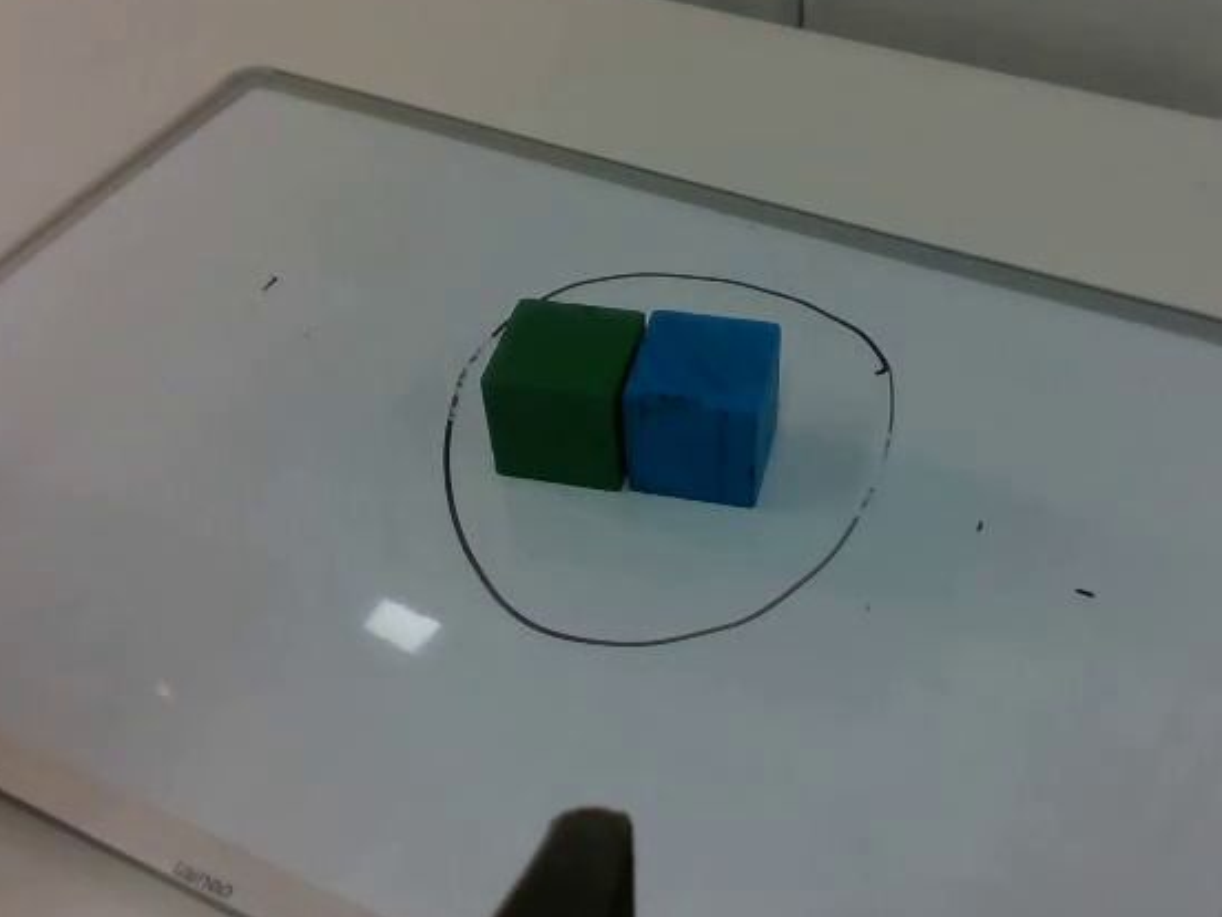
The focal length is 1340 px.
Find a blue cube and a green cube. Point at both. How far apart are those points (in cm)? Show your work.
Blue cube: pixel (705, 377), depth ≈ 47.2 cm
Green cube: pixel (552, 379), depth ≈ 47.6 cm
Offset in the image plane ≈ 5.4 cm
Depth offset = 47.6 - 47.2 = 0.4 cm
Total distance = √(offset in the image plane² + depth offset²) = √(5.4² + 0.4²) = 5.4 cm
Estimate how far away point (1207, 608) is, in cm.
46.4
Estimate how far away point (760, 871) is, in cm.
40.2
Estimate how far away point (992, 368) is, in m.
0.55
